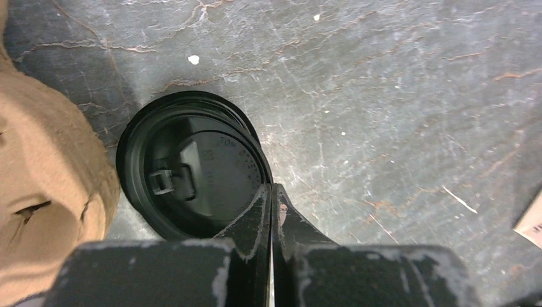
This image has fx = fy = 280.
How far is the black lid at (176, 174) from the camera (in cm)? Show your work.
Physical size ≈ 9.5 cm
Endpoints: (137, 209), (244, 114)
Apparent size = √((244 - 137)² + (209 - 114)²) = 143 px
Depth = focal length · physical size / apparent size = 280 · 9.5 / 143 = 18.6 cm
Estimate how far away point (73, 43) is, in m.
0.18
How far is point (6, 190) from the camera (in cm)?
15.6
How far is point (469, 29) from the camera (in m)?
0.25
